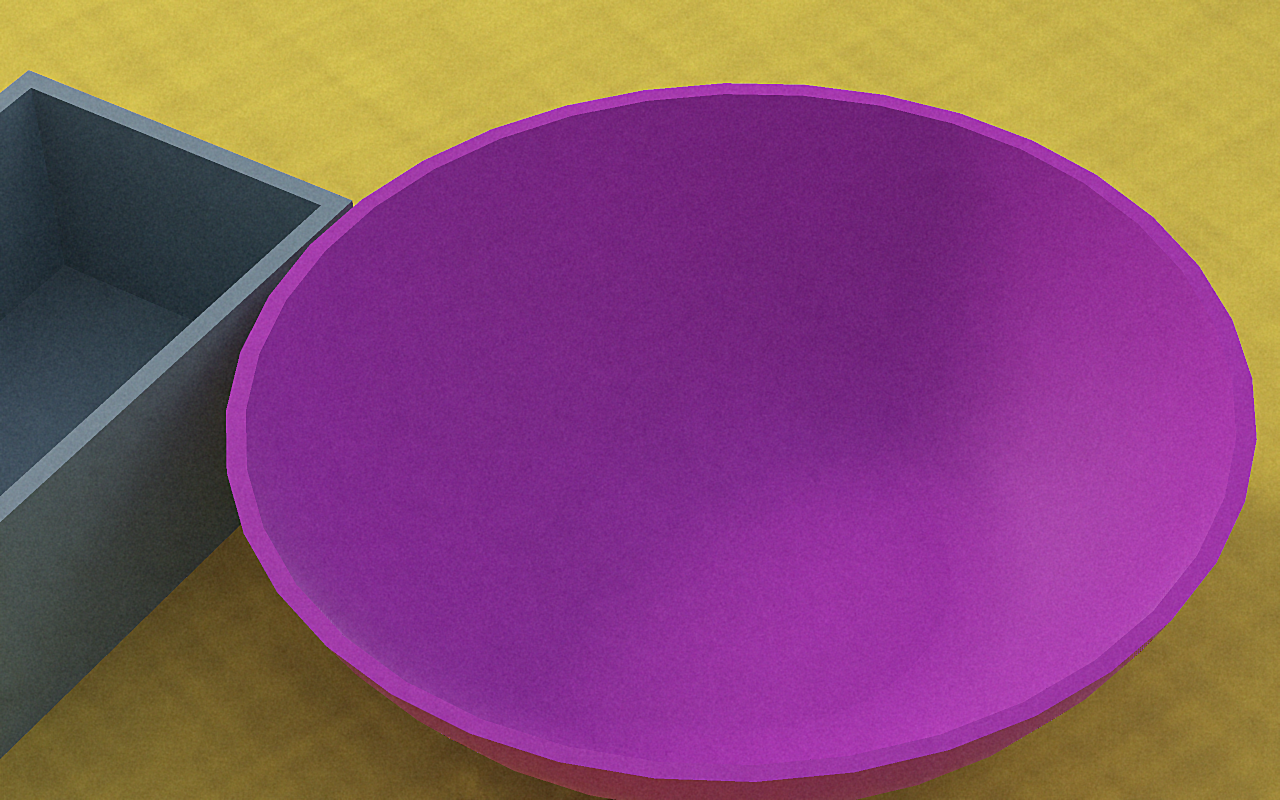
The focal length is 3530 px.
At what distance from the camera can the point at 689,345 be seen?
1.930ft

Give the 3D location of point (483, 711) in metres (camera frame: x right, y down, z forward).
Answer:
(-0.023, 0.046, 0.524)

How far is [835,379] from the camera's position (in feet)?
1.92

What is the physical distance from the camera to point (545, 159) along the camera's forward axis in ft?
1.91

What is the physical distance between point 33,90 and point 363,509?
101 mm

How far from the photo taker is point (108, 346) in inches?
23.77

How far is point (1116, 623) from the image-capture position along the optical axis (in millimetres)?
519

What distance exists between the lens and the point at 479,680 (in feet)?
1.75

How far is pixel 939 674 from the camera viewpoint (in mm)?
539

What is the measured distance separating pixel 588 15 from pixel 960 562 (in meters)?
0.17

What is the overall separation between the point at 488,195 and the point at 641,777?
0.14m

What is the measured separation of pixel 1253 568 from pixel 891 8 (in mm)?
160

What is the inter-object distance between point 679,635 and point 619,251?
0.07 meters

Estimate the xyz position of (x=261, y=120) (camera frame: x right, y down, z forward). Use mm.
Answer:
(-70, -52, 654)

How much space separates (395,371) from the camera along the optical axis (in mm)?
567

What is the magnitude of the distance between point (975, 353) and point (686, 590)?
2.54 inches

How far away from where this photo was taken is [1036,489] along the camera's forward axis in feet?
1.84

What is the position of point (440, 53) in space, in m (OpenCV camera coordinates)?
(-0.038, -0.066, 0.667)
